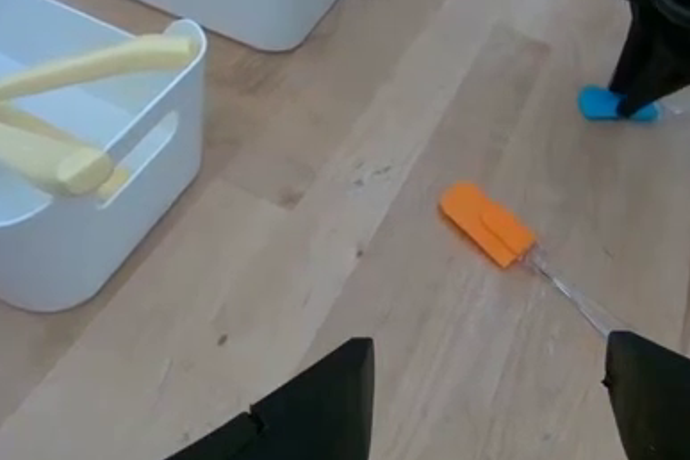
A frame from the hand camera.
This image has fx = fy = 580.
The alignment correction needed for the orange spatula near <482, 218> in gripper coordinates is 1.8 cm right and 4.1 cm down.
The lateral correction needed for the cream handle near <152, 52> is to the left.
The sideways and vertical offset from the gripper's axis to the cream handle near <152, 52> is 13.3 cm left and 5.3 cm up.
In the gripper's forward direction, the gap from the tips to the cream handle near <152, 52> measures 16.8 cm.
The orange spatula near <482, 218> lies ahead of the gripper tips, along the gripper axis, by 23.0 cm.
